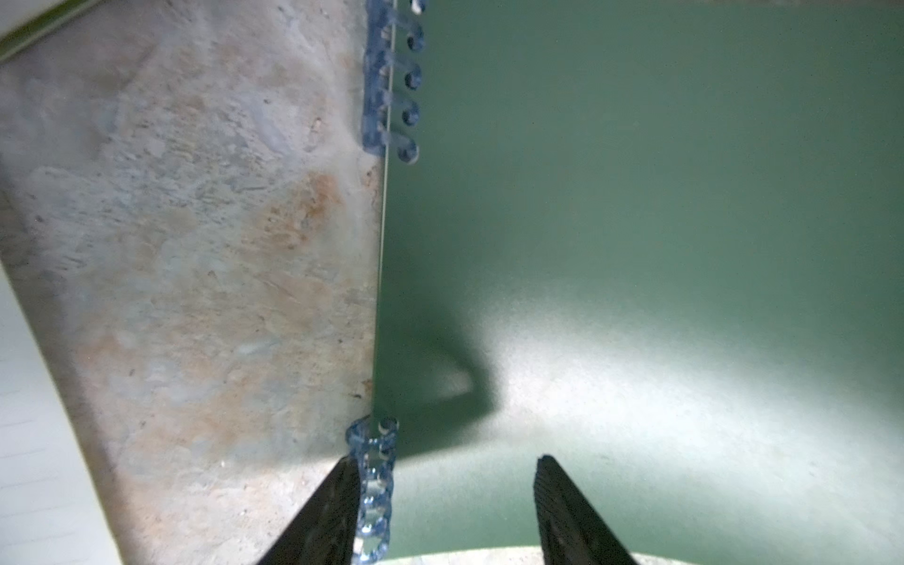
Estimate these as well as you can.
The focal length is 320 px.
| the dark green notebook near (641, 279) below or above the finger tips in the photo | Above. |
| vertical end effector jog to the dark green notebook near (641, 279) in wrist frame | 0.04 m up. |
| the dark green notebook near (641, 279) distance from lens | 0.11 m. |
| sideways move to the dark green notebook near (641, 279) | 0.07 m to the right. |
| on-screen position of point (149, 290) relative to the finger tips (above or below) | Above. |
